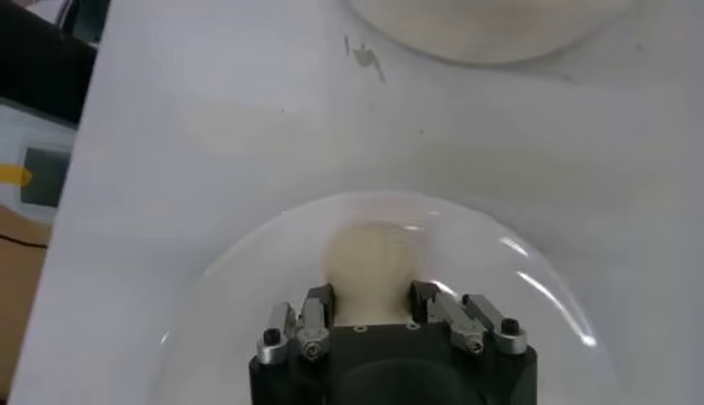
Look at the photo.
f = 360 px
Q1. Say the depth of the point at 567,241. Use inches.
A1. around 11.9 inches

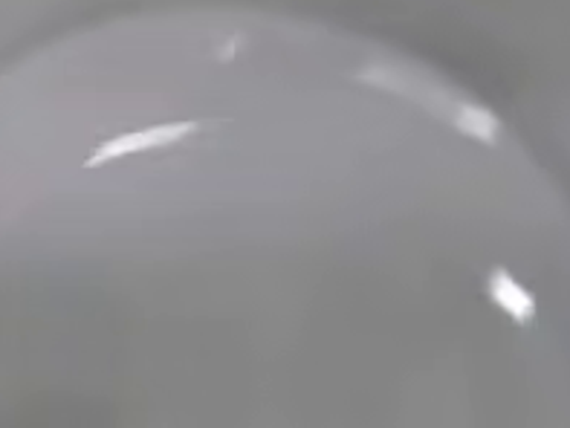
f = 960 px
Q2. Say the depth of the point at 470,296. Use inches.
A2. around 16.2 inches

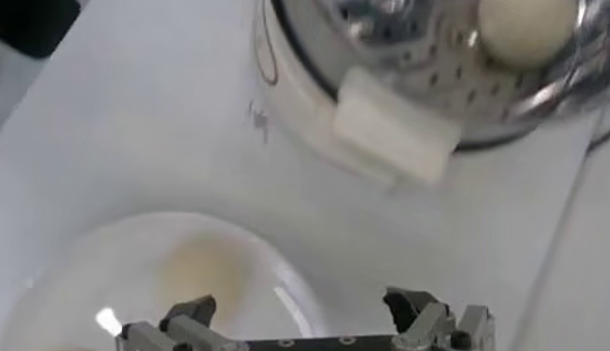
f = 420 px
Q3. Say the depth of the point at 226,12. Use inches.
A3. around 18.7 inches

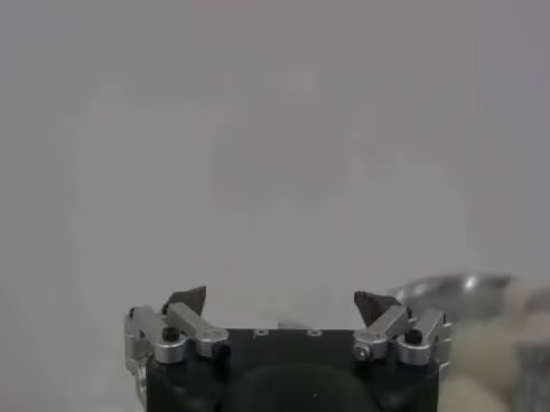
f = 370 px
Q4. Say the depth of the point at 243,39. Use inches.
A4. around 18.2 inches

